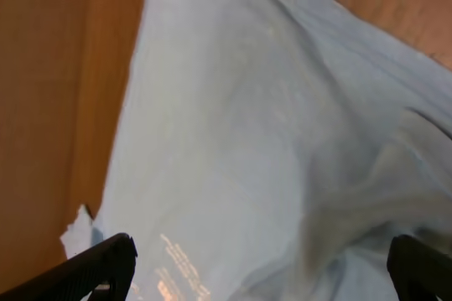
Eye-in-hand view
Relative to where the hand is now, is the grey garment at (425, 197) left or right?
right
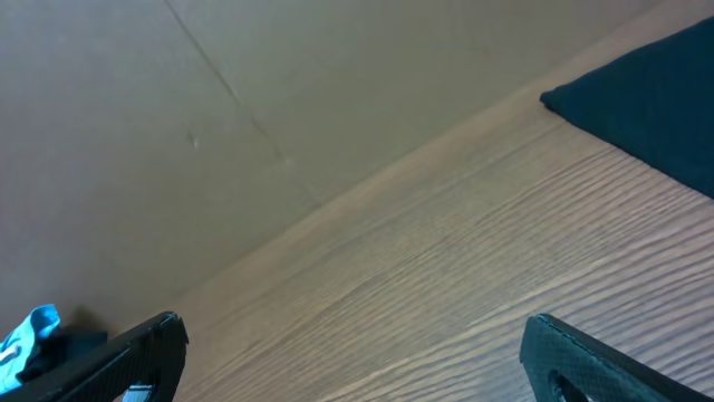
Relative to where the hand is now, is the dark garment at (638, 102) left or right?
right
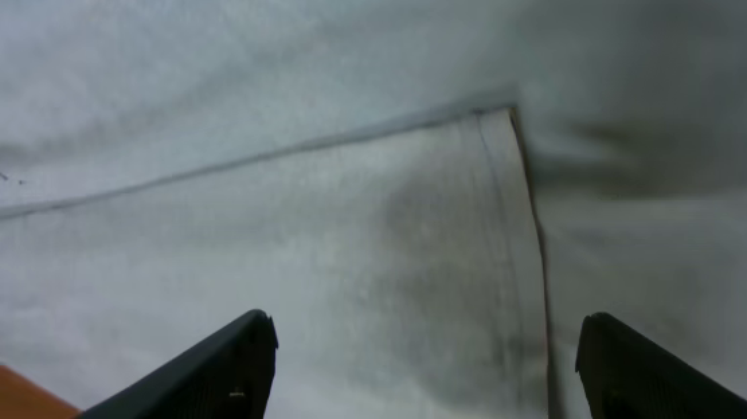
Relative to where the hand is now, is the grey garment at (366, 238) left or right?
left
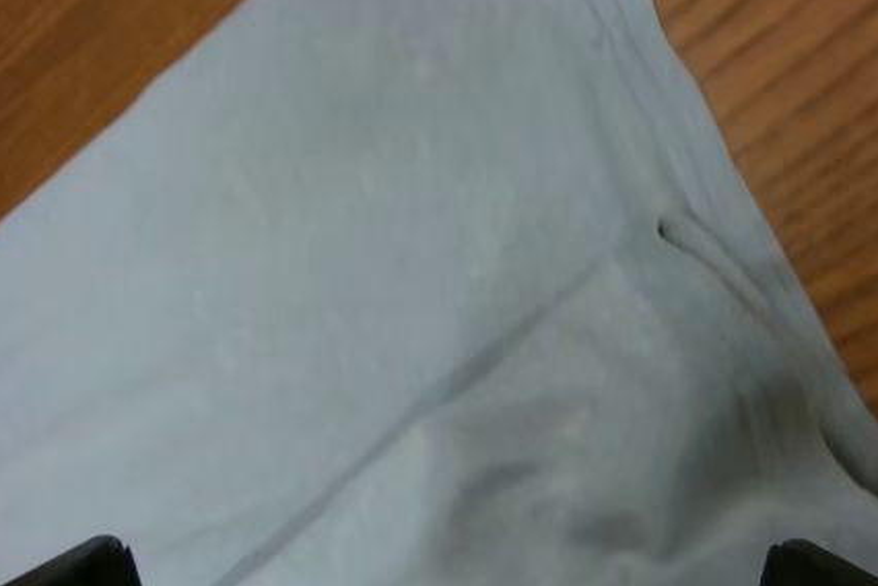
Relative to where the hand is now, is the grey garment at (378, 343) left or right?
left
